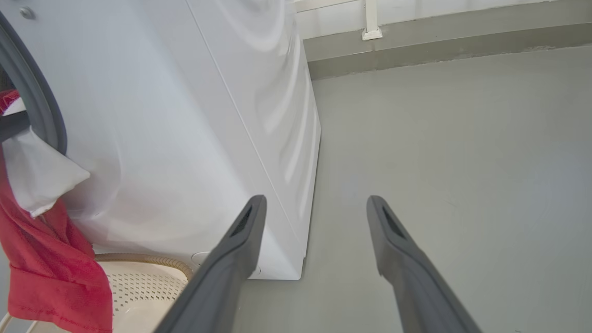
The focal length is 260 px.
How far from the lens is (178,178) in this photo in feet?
0.86

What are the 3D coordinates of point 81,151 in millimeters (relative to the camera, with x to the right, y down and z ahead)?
(-234, -16, 282)

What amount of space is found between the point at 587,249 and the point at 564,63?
0.69 meters

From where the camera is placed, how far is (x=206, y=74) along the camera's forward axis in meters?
0.21

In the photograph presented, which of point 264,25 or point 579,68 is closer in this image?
point 264,25

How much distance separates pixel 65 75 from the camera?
215mm

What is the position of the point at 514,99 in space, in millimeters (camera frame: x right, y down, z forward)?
(607, -189, 673)

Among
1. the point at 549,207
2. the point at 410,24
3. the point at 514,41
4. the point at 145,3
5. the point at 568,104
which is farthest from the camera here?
the point at 410,24

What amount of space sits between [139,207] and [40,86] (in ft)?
0.50

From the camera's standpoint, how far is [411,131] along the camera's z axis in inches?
26.79

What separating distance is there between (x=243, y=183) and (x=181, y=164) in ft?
0.20

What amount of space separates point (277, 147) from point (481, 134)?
549 mm

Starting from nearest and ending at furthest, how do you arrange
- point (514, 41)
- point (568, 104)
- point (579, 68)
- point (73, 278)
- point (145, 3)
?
point (145, 3), point (73, 278), point (568, 104), point (579, 68), point (514, 41)

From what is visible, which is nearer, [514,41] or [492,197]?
[492,197]

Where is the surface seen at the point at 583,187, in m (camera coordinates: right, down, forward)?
(0.558, 0.039, 0.441)

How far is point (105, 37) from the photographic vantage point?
168 mm

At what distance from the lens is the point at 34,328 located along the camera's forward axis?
1.229ft

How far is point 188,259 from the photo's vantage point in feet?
1.34

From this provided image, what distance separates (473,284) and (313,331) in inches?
10.55

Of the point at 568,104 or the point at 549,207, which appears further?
the point at 568,104

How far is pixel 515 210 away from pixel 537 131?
0.875ft

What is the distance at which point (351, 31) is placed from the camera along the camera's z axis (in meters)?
1.13

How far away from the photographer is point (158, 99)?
196 mm
